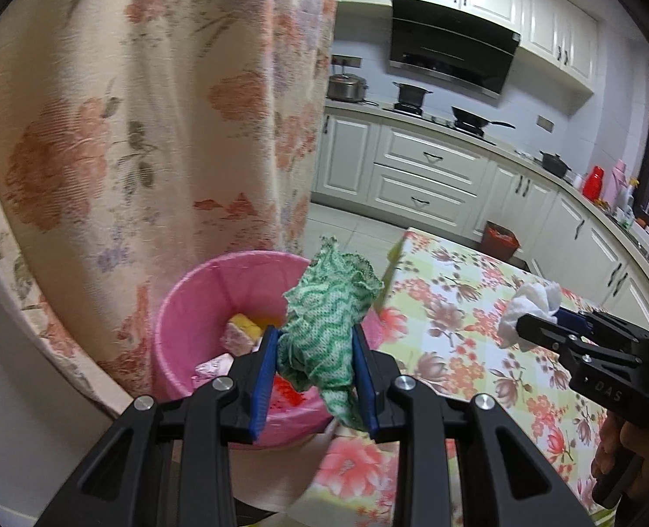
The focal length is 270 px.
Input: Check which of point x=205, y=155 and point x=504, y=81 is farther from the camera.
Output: The farther one is point x=504, y=81.
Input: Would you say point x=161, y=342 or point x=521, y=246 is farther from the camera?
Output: It would be point x=521, y=246.
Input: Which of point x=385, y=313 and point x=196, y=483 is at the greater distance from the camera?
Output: Farther: point x=385, y=313
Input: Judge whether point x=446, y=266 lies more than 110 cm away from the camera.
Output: no
